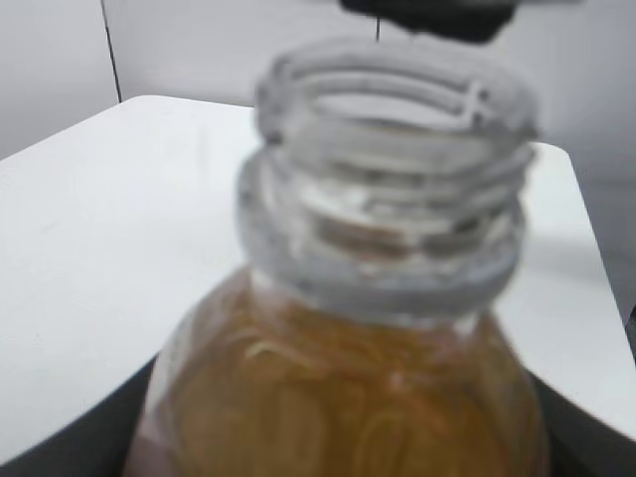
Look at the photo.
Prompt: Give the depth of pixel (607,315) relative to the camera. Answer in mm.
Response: I'd say 300 mm.

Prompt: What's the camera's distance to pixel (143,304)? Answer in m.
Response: Its depth is about 0.310 m.

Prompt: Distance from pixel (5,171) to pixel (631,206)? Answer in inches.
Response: roughly 27.1 in

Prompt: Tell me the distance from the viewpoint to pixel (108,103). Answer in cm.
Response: The camera is 74.0 cm from pixel (108,103).

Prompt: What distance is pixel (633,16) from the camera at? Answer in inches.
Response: Close to 19.5 in.

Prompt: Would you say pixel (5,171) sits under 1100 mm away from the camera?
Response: Yes

